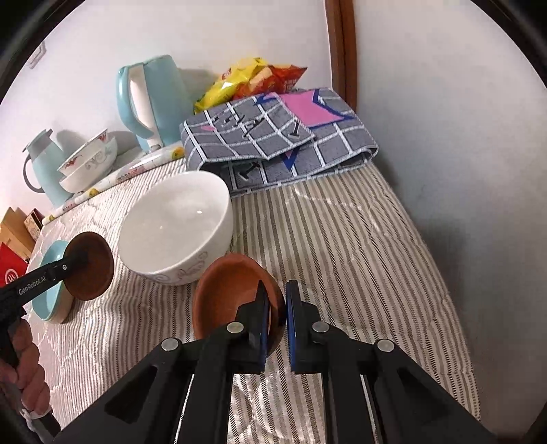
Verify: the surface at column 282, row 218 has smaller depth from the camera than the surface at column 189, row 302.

Nope

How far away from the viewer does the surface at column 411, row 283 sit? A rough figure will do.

Around 165 mm

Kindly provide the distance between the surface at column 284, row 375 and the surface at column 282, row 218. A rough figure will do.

Around 157 mm

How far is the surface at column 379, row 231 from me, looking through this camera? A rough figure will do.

Around 205 mm

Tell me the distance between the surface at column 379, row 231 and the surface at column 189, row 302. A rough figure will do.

Around 206 mm

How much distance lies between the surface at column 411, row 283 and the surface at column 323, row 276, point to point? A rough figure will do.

Around 87 mm

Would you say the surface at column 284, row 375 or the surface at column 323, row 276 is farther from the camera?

The surface at column 323, row 276

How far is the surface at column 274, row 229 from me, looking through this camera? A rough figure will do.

Around 221 mm

